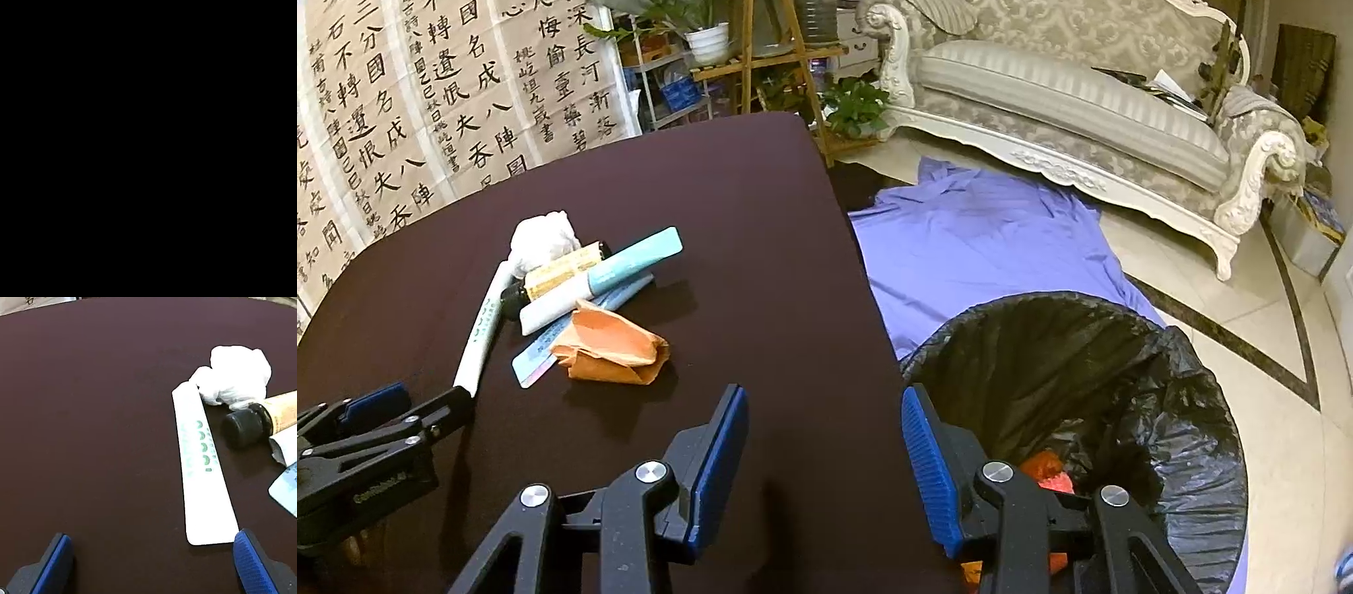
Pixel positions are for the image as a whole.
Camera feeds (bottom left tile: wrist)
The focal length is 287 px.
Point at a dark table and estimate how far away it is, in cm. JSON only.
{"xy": [8, 455], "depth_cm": 15.2}
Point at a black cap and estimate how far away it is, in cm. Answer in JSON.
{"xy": [243, 428], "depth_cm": 14.3}
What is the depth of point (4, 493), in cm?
13.7
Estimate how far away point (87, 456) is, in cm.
15.2
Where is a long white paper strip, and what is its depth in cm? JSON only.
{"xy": [202, 469], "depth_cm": 14.4}
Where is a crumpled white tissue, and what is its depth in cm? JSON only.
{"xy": [235, 373], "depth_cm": 15.7}
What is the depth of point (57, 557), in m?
0.097
